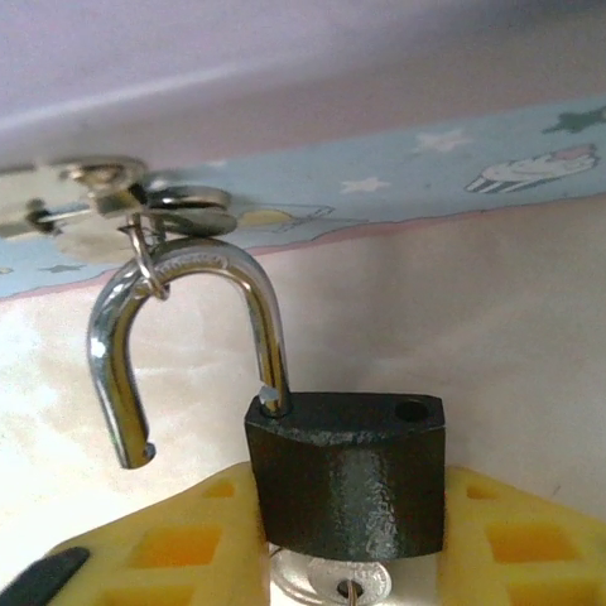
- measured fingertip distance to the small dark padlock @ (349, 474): 20 mm
